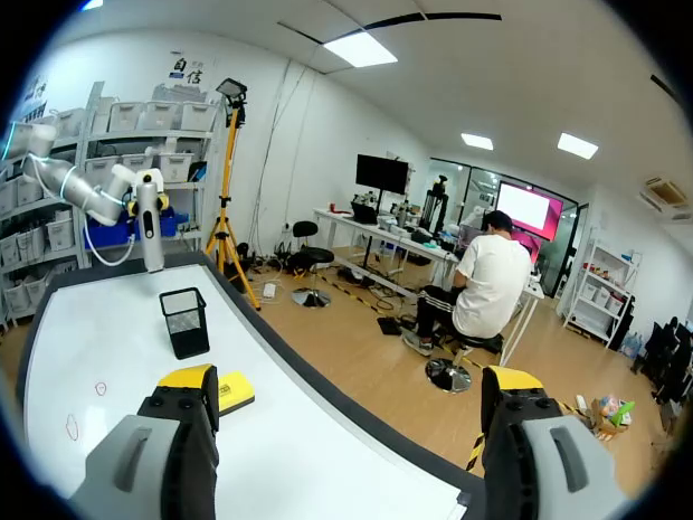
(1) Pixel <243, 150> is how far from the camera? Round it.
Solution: around 224 cm
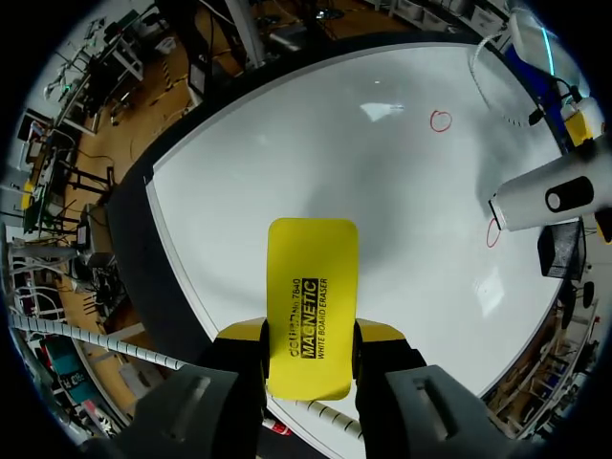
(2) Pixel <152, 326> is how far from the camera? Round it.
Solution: around 20 cm
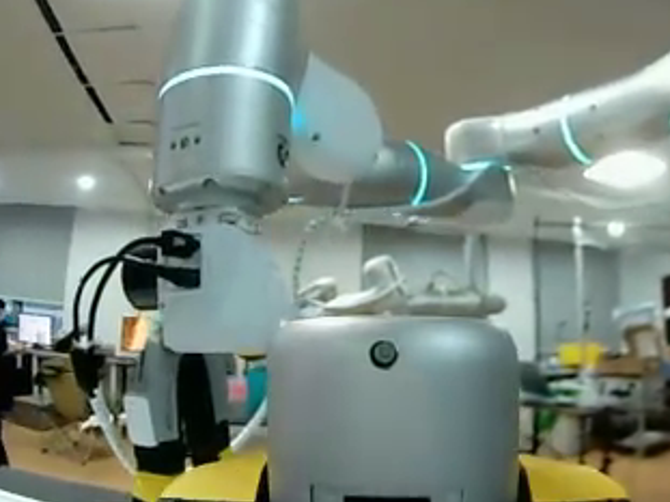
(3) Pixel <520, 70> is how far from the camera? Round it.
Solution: around 248 cm
